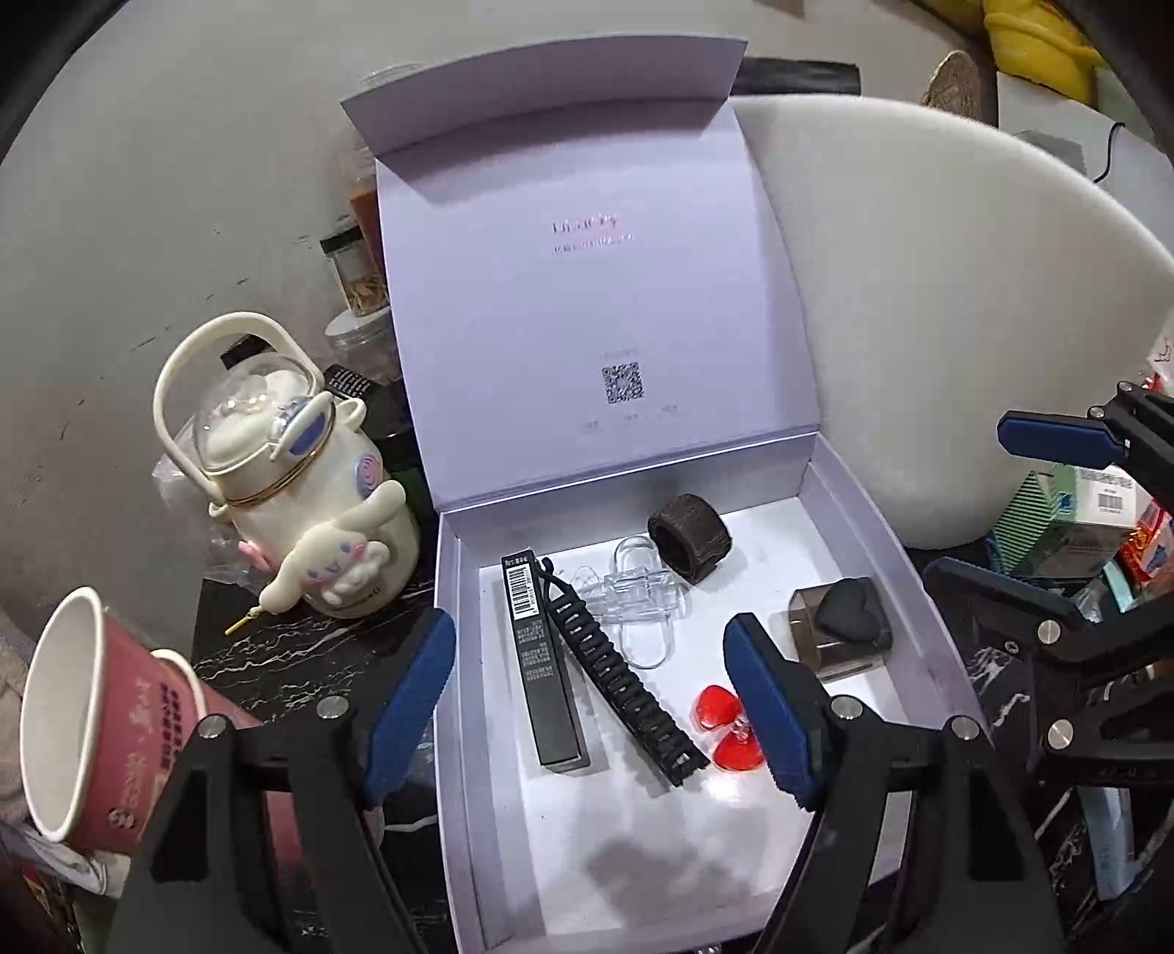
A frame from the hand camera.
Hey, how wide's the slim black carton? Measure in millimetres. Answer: Approximately 21 mm
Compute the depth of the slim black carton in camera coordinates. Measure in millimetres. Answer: Approximately 199 mm
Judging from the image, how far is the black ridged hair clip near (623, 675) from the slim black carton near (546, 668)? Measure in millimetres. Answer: Approximately 36 mm
